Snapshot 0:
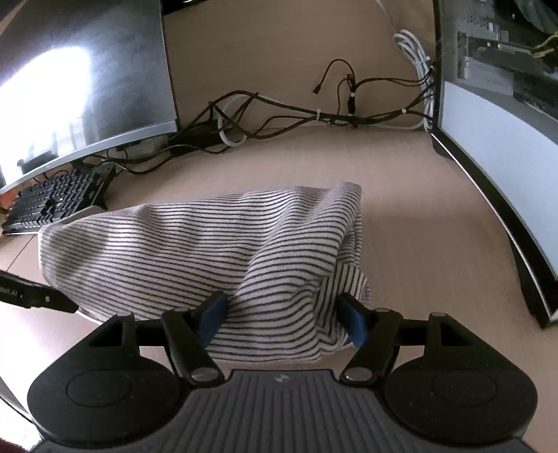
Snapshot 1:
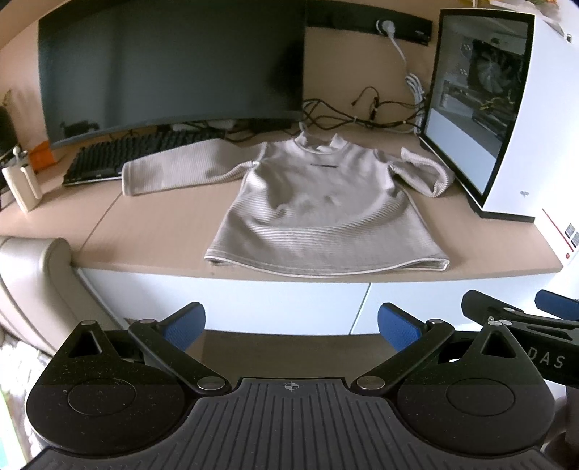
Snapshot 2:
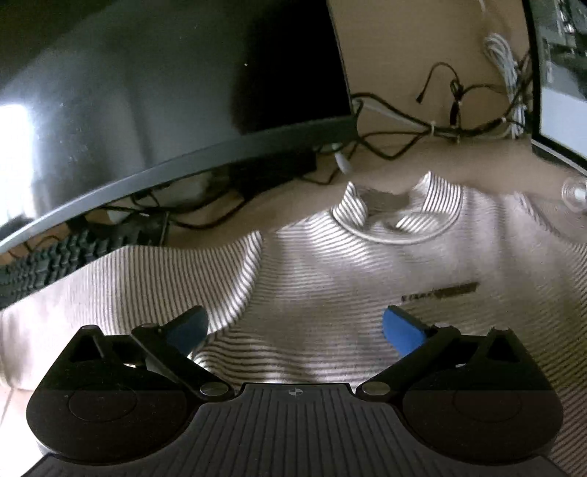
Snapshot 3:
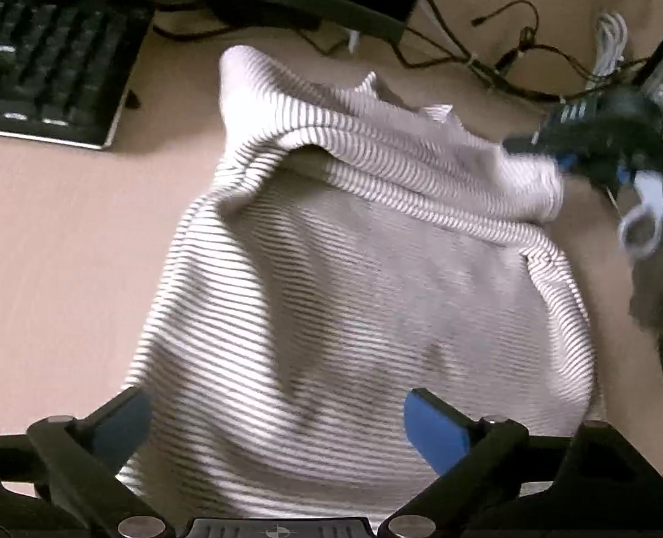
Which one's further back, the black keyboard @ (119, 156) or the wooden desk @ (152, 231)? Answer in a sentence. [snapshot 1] The black keyboard is further.
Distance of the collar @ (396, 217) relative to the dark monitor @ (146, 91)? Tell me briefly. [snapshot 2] About 23 cm.
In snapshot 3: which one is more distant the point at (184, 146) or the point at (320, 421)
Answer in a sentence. That would be the point at (184, 146).
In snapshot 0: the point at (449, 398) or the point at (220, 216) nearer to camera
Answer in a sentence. The closer one is the point at (449, 398).
